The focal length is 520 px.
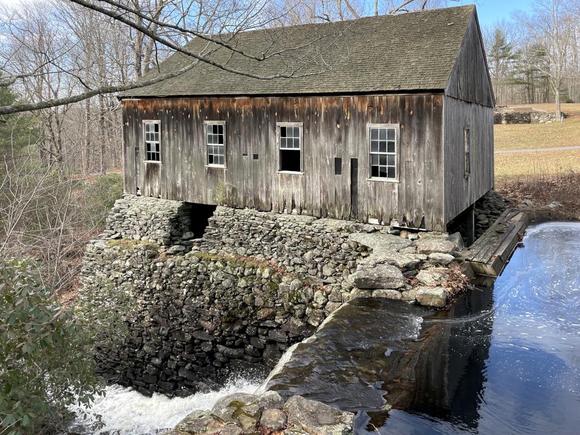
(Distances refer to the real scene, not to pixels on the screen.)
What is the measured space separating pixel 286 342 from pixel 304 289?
146cm

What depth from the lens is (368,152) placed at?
1287 cm

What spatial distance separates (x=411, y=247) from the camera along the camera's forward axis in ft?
38.6

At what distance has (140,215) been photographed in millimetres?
17125

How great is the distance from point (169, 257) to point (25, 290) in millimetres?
10435

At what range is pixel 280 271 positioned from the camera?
13930 millimetres

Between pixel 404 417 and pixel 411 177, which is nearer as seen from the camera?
pixel 404 417

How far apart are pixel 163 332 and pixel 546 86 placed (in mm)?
60767

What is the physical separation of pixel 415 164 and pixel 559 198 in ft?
35.7

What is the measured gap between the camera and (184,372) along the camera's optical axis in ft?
39.8

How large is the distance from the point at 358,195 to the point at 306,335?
3.75 meters

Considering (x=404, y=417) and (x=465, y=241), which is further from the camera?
(x=465, y=241)

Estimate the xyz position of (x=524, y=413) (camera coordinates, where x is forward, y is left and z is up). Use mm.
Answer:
(5938, -2681, -2235)

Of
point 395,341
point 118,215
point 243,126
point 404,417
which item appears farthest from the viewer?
point 118,215

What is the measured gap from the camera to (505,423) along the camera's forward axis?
572 centimetres

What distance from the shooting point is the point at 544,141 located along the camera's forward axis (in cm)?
3800

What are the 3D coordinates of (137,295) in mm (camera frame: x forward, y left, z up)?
(15508, 4552, -2323)

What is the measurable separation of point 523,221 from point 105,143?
835 inches

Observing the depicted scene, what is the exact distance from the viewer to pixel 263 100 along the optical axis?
14.4m

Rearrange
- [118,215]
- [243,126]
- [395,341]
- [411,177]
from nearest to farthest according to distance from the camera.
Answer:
1. [395,341]
2. [411,177]
3. [243,126]
4. [118,215]

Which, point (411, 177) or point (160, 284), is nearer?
point (411, 177)

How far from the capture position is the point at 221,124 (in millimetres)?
15461

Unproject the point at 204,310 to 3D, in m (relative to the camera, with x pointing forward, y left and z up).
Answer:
(13.86, 2.29, -2.48)
